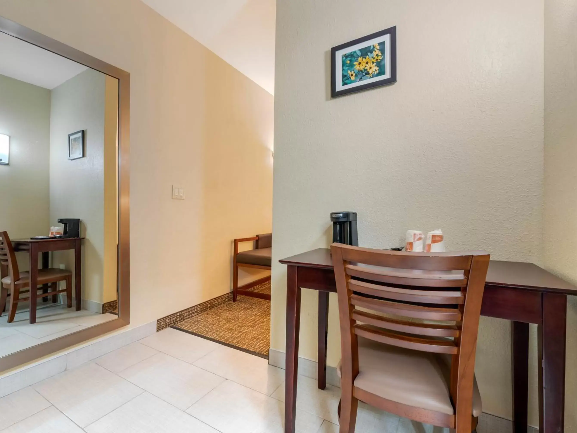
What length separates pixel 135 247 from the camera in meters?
2.03

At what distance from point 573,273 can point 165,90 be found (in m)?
2.79

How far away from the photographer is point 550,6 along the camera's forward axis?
41.5 inches

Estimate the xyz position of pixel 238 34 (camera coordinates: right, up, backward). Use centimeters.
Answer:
(-48, 175, -245)

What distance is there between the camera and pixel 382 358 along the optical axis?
96cm

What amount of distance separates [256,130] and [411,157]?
8.27 feet

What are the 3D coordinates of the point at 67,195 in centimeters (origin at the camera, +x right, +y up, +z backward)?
(-150, 14, -173)

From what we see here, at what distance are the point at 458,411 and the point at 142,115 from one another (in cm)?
254

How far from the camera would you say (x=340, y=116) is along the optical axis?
61.4 inches

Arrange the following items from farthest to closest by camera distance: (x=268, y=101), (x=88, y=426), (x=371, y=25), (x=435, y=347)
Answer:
(x=268, y=101) > (x=371, y=25) > (x=88, y=426) > (x=435, y=347)

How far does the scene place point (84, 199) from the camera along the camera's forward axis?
1.81 m

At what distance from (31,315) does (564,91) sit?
2.88 metres

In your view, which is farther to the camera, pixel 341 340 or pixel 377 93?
pixel 377 93

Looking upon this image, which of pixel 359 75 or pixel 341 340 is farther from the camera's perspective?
pixel 359 75

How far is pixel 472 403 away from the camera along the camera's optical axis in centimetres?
78

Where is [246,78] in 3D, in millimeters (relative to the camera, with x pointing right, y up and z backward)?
(-528, 1754, -3243)

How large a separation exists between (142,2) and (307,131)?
5.77ft

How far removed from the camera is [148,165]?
2119 millimetres

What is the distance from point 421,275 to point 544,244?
31.4 inches

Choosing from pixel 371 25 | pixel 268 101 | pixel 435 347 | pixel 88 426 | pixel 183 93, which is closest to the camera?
pixel 435 347

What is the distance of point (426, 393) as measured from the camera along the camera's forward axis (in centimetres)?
78

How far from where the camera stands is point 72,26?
5.38 feet

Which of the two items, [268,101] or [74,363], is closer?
[74,363]
